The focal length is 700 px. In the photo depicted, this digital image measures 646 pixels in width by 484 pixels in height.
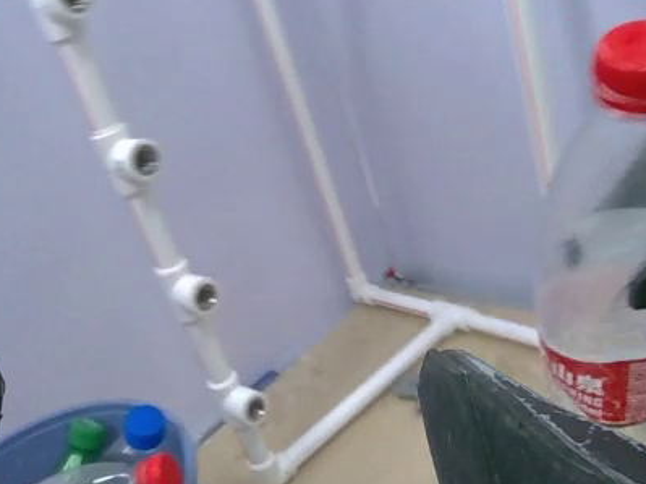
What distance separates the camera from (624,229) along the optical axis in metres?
0.28

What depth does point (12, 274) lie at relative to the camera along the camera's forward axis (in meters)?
0.77

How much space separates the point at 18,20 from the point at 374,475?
2.167 feet

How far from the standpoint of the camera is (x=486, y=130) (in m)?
0.99

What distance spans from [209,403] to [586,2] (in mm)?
701

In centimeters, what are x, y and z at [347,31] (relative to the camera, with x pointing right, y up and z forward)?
(3.4, 31.7, 105.9)

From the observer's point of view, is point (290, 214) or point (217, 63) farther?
point (290, 214)

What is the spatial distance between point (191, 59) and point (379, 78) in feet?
0.98

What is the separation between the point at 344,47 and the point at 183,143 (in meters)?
0.32

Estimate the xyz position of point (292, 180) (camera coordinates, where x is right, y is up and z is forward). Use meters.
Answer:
(-0.050, 0.093, 1.060)

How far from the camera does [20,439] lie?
58.9cm

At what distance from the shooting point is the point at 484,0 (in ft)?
2.92

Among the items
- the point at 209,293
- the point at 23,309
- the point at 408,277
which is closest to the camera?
the point at 209,293

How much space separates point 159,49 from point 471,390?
838 millimetres

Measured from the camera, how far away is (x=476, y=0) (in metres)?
0.90

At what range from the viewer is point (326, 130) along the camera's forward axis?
1.11 meters

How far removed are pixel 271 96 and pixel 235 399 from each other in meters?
0.47

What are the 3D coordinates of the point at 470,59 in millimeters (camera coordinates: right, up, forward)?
(193, 243, 945)

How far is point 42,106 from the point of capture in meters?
0.78

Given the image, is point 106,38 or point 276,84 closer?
point 106,38

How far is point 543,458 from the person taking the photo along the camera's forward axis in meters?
0.10

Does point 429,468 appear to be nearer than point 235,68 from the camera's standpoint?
Yes

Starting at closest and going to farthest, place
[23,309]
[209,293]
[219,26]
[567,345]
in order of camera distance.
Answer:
1. [567,345]
2. [209,293]
3. [23,309]
4. [219,26]
